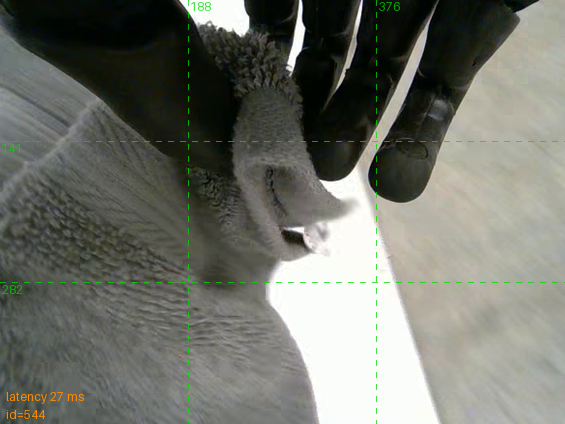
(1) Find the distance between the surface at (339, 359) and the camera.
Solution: 37 cm.
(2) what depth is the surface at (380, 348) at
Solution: 45 cm.
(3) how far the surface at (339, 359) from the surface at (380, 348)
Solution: 11 cm.
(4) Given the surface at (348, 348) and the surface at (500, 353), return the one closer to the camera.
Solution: The surface at (348, 348).
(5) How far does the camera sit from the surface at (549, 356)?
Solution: 47 cm.
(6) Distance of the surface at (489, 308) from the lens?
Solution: 52 cm.
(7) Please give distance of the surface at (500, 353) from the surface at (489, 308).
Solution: 6 cm.
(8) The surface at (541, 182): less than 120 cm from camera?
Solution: Yes.
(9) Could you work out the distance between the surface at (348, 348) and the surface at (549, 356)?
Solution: 28 cm.
